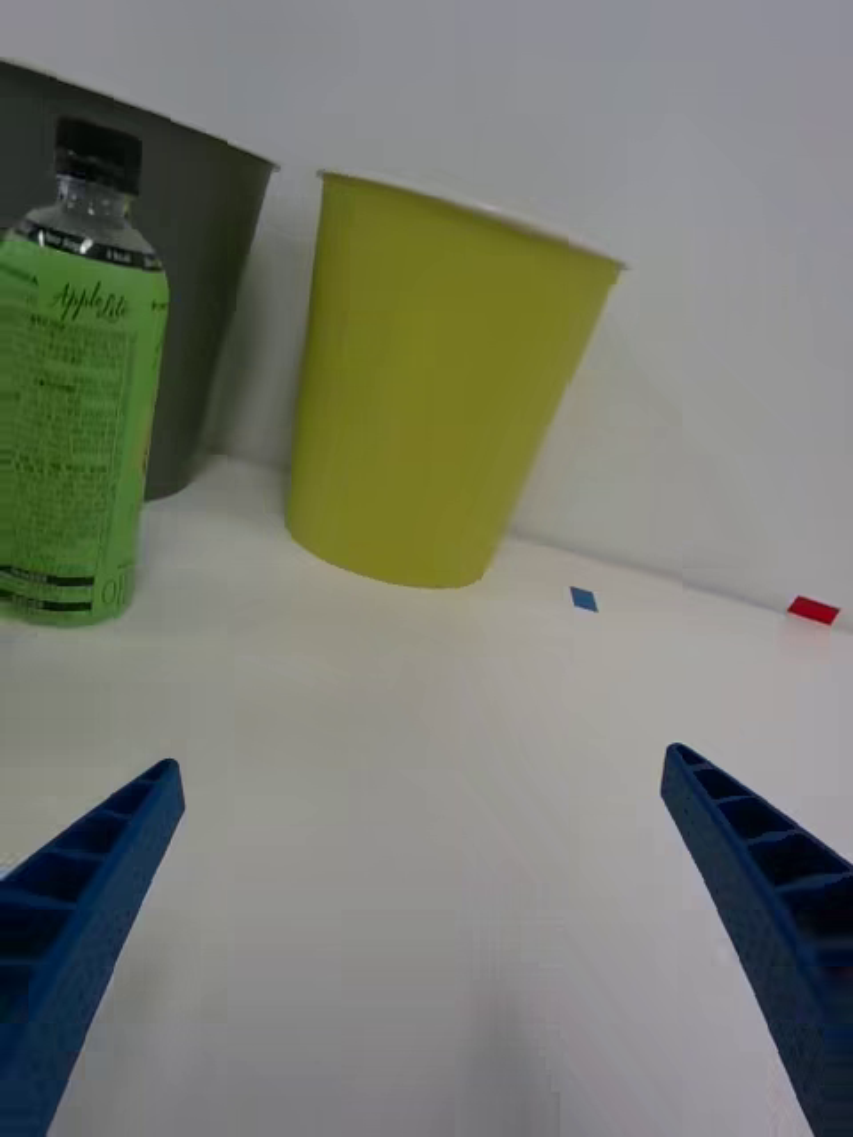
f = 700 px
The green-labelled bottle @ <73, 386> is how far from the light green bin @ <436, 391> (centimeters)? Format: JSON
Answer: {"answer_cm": 20.0}
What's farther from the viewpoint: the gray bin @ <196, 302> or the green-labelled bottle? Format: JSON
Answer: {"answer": "gray bin"}
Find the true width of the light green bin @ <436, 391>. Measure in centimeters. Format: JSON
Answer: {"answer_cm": 16.4}
